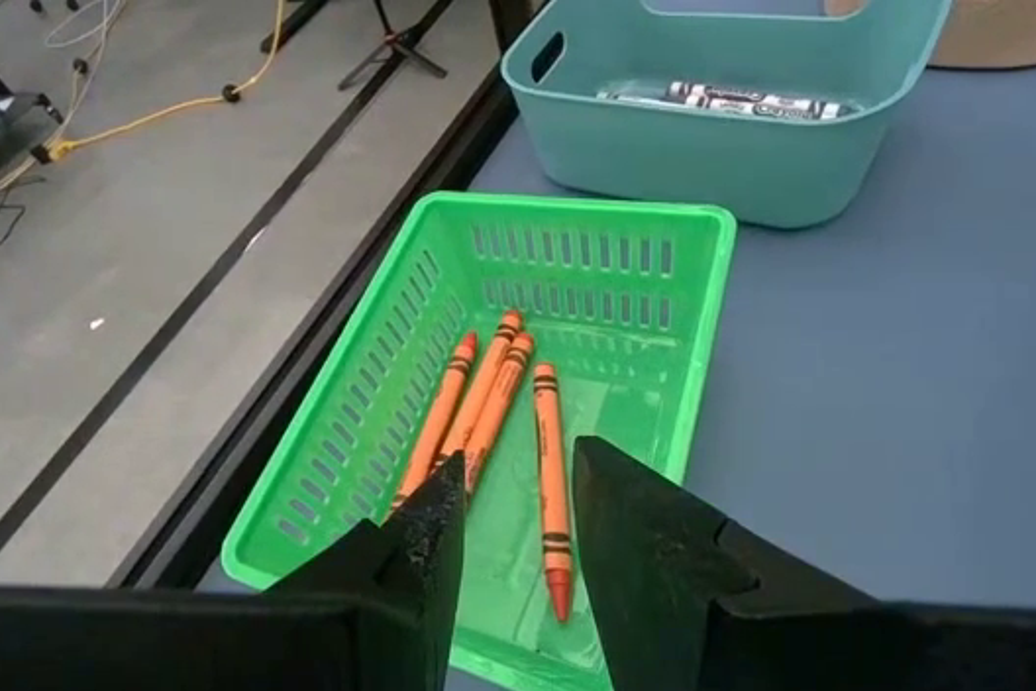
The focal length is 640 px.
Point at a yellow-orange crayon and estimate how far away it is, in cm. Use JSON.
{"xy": [499, 403], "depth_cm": 23.7}
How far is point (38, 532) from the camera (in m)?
1.35
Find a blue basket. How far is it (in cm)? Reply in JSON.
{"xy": [774, 167], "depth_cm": 22.9}
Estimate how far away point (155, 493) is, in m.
1.32
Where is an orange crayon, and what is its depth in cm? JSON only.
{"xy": [554, 503], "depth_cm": 20.8}
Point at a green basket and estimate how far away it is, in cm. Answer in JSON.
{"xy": [607, 267], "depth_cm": 22.9}
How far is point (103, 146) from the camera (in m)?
2.38
